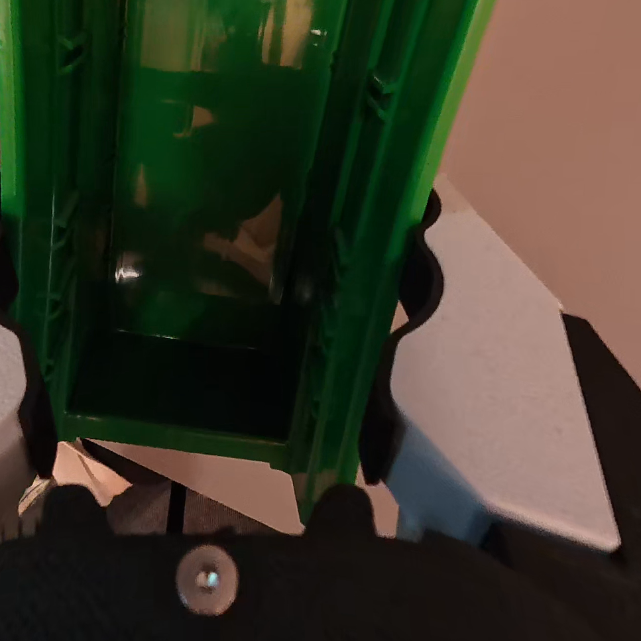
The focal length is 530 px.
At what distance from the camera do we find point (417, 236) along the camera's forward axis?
107 millimetres

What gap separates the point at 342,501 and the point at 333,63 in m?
0.14

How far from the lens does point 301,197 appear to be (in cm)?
19.0

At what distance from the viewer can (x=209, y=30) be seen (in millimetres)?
154

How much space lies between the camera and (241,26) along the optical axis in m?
0.15

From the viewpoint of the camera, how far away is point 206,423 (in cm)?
19.7

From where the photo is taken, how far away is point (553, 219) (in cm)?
34.7

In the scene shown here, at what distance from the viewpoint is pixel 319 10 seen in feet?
0.52

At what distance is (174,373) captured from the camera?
20.3 cm

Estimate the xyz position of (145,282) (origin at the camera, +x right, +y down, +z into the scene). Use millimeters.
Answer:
(-67, -14, 197)

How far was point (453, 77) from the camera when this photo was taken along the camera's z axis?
0.328ft

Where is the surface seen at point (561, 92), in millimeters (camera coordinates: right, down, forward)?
(126, -123, 296)

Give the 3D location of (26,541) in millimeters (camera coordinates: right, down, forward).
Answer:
(-29, 22, 54)
